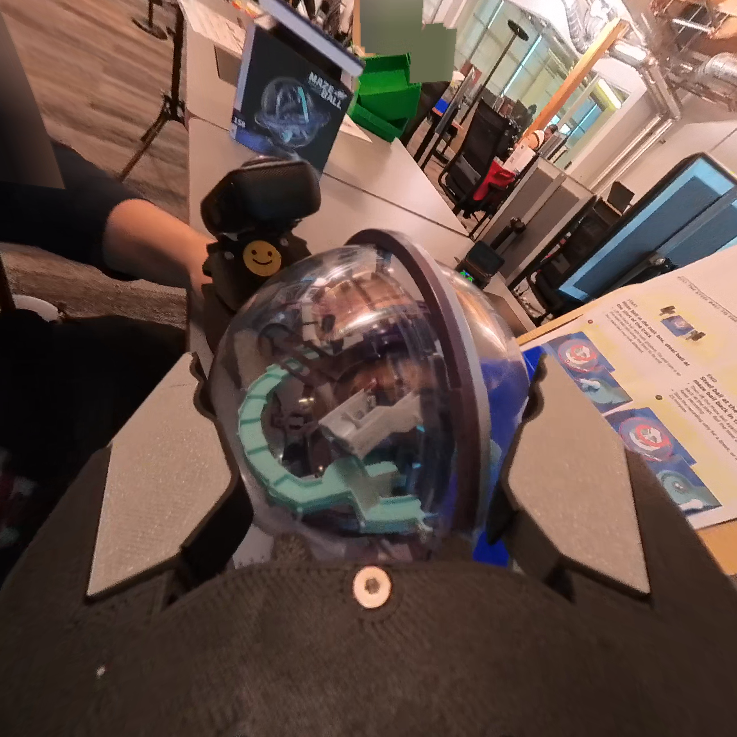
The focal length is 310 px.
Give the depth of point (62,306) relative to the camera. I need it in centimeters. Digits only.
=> 101.0
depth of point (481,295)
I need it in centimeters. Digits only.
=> 14.5
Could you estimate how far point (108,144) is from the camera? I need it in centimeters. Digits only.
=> 159.0
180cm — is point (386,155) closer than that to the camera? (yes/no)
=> yes
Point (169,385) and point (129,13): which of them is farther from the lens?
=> point (129,13)
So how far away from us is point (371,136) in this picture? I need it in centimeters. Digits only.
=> 109.7
